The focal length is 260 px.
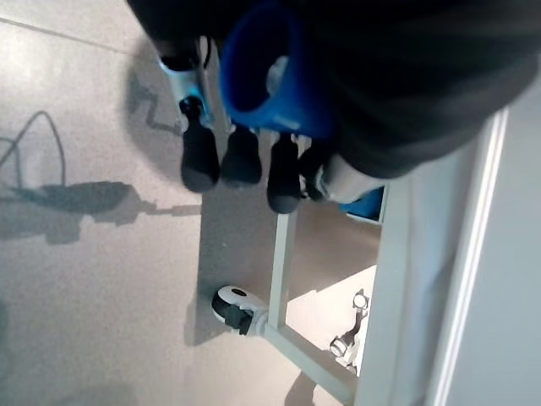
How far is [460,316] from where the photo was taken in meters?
0.23

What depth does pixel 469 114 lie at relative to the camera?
58 millimetres

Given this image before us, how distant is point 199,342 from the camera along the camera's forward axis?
0.67 meters

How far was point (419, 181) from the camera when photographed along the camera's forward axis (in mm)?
240

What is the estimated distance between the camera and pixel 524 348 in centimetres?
20.0

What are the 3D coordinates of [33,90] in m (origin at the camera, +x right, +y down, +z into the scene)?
(-0.365, -0.194, 0.396)

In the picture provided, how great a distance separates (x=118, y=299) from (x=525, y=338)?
0.60 meters

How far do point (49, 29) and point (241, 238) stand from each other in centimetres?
52.4

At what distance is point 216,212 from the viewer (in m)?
0.64

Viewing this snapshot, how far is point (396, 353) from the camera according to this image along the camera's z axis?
11.04 inches

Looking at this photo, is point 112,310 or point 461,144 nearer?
point 461,144

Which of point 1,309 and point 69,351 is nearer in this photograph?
point 1,309

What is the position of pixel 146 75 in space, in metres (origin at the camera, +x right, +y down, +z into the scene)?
(-0.241, -0.267, 0.496)

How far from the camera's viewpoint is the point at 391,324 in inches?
11.09

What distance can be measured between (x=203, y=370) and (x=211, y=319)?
14.1 centimetres

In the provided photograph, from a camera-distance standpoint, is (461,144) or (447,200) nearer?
(461,144)

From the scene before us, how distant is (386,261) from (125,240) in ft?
1.55
